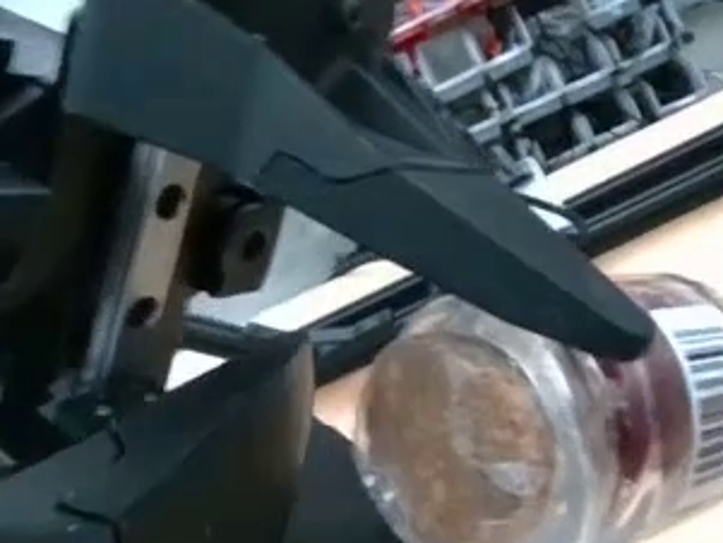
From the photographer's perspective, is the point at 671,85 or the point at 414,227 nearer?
the point at 414,227

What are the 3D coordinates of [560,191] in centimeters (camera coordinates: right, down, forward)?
(16.4, -6.6, 62.0)

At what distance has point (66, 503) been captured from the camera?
0.064m

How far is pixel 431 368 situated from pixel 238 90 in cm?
4.3

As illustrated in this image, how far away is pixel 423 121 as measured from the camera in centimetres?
12.7

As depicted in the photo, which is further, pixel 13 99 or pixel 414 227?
pixel 13 99

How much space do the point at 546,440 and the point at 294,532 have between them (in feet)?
0.137

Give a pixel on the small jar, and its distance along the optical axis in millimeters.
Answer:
(553,421), 89 millimeters

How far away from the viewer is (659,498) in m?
0.098

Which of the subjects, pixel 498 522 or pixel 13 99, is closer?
pixel 498 522

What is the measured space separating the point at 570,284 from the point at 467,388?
1.8 centimetres

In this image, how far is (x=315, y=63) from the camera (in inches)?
4.88

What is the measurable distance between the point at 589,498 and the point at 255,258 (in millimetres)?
82

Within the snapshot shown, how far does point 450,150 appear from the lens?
0.122 meters

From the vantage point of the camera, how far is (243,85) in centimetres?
10.1

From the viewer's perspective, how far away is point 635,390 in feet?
0.307

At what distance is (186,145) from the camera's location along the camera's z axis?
10.3 centimetres

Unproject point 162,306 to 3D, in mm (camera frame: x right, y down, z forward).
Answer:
(-34, 6, 140)
